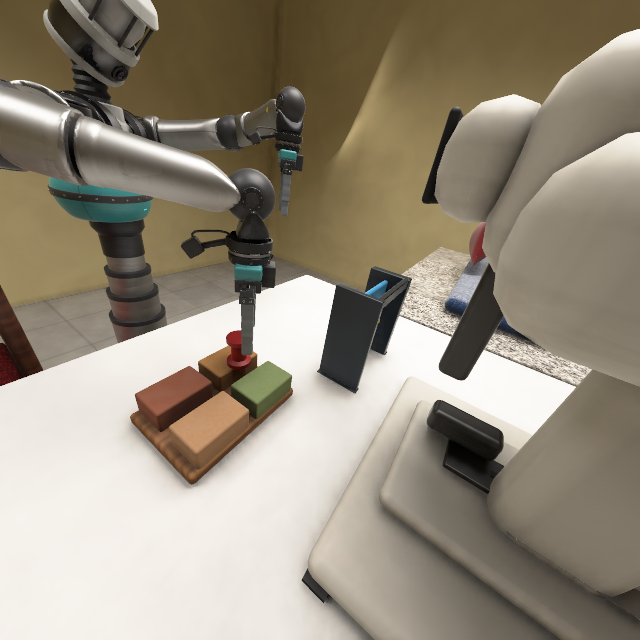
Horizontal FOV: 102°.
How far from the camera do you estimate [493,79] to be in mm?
1914

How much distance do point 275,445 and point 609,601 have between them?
16.27 inches

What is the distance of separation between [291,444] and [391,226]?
266.9cm

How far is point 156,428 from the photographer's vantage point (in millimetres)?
389

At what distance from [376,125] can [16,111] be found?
2860 mm

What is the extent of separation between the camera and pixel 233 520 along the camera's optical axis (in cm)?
32.3

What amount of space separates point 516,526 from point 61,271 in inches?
111.54

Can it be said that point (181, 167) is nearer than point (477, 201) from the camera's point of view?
No

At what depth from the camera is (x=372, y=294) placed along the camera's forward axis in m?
0.517

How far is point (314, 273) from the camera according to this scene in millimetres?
3348

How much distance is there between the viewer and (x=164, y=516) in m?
0.316

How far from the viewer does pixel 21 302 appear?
1.850m

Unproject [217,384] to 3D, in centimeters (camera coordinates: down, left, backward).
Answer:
(11.6, 18.5, -46.2)

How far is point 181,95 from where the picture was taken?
2160mm

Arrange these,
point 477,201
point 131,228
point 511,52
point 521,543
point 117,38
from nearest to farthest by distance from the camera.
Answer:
point 477,201
point 521,543
point 117,38
point 131,228
point 511,52

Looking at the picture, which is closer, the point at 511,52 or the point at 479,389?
the point at 479,389

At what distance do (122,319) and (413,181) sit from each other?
2570mm

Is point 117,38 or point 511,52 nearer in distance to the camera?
point 117,38

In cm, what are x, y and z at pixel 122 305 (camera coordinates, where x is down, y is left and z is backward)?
(-4.5, 61.0, -79.2)

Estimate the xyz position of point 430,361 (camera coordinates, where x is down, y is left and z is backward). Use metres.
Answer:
(0.111, -0.297, -0.689)

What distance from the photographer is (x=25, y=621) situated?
9.23 inches

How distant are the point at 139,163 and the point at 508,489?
56.3 cm

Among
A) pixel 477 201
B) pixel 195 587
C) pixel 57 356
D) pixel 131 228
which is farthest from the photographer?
pixel 57 356
